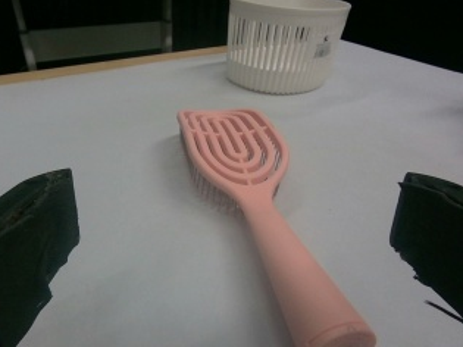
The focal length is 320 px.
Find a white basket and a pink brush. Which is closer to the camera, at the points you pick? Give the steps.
White basket: at (285, 27), depth ≈ 35.4 cm
Pink brush: at (237, 152), depth ≈ 23.5 cm
Comparison: 23.5 < 35.4
Closer to the camera: pink brush
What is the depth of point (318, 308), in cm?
12.7
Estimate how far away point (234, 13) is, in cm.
38.5
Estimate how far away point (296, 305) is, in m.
0.133
